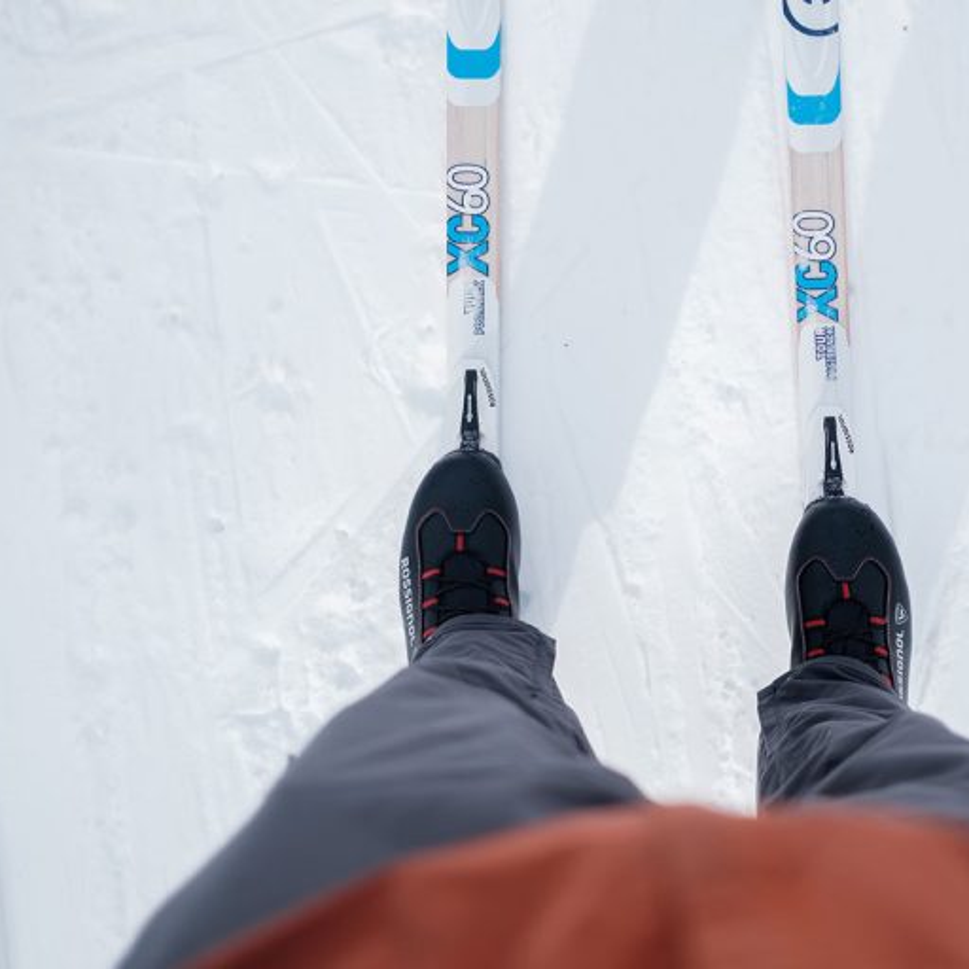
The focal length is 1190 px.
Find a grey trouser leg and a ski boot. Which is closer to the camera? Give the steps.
Grey trouser leg: at (932, 775), depth ≈ 68.1 cm
Ski boot: at (458, 542), depth ≈ 98.2 cm
Comparison: 68.1 < 98.2
Closer to the camera: grey trouser leg
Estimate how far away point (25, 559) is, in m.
1.017
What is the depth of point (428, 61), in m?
1.065
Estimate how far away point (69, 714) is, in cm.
100.5
